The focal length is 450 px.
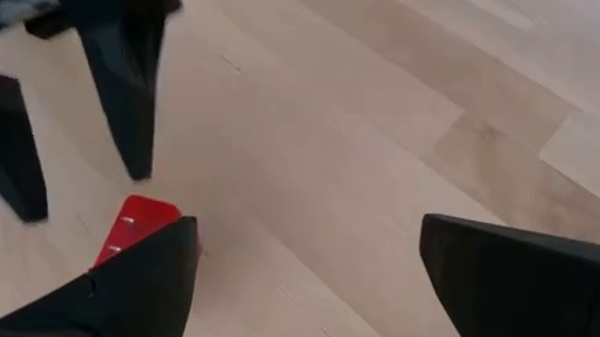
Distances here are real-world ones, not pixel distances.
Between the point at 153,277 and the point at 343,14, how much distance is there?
29.0 centimetres

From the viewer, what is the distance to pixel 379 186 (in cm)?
26.6

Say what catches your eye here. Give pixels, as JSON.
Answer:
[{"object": "block", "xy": [139, 230]}]

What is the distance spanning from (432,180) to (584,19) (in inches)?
6.68

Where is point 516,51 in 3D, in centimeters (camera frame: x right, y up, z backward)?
(14.5, 7.9, -30.7)

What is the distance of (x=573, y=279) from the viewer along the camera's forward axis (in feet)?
0.220

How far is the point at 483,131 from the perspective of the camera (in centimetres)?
28.0

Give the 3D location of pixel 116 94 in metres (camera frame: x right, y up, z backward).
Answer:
(-0.066, 0.027, -0.156)

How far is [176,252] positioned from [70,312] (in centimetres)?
2.9

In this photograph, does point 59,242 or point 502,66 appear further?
point 502,66

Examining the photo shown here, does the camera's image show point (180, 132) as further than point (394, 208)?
Yes

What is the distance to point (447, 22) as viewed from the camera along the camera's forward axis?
12.64 inches

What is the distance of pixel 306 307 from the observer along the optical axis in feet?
0.776

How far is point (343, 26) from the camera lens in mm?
323

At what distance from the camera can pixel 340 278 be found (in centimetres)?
24.3

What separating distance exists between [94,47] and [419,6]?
0.249 m

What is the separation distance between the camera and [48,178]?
0.903 feet

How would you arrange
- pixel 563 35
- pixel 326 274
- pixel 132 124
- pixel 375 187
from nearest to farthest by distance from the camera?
pixel 132 124 < pixel 326 274 < pixel 375 187 < pixel 563 35
